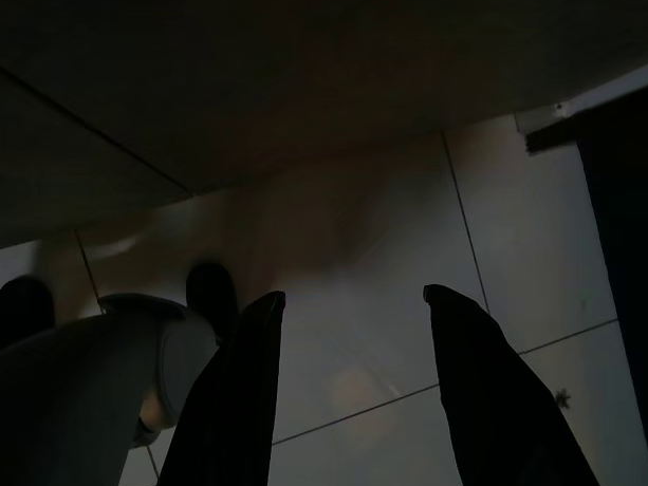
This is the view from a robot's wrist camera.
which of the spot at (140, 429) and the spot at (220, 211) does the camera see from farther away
spot at (220, 211)
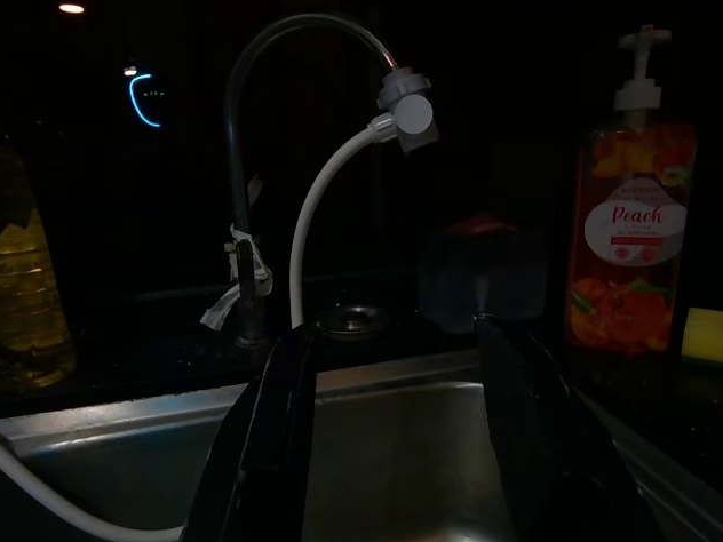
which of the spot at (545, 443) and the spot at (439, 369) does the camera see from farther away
spot at (439, 369)
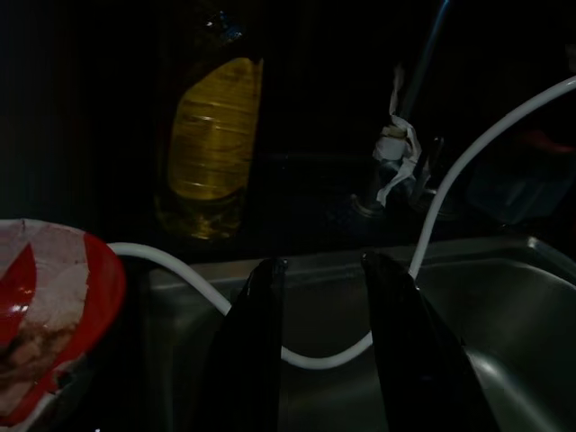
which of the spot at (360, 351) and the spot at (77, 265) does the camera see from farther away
spot at (360, 351)
